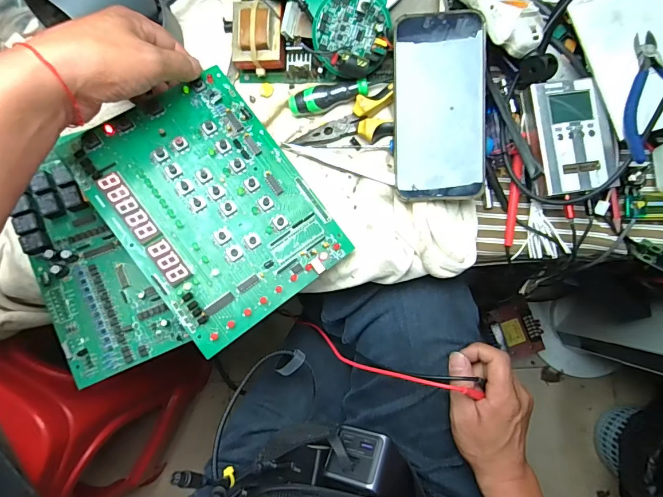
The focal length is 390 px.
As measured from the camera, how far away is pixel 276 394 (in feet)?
1.607

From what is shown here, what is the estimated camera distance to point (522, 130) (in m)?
0.362

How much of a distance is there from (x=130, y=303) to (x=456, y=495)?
1.246 ft

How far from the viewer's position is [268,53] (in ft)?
1.217

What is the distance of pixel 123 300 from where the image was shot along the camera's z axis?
0.367m

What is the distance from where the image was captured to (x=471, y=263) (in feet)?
1.206

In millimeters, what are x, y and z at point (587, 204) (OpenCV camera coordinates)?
(235, -40, 352)

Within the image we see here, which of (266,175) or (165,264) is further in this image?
(266,175)

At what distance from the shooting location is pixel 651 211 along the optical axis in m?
0.356

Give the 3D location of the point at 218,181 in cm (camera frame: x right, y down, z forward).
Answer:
(-10.0, -5.9, 35.0)

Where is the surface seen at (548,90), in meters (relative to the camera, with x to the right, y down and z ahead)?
(0.195, -0.142, 0.344)

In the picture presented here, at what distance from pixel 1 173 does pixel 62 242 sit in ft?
0.446

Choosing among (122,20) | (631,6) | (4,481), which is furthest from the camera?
(4,481)

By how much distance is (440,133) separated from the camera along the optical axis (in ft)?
1.121

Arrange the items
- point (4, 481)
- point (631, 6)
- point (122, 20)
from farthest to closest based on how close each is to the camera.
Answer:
point (4, 481) → point (631, 6) → point (122, 20)

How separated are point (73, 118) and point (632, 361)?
3.096 feet

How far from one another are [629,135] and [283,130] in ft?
1.005

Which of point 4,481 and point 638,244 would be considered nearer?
point 638,244

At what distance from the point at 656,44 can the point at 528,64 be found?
11.1cm

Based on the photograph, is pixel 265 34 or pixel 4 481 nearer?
pixel 265 34

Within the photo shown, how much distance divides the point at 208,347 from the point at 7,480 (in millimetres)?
437

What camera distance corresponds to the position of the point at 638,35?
0.334 metres

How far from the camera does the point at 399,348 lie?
0.407m
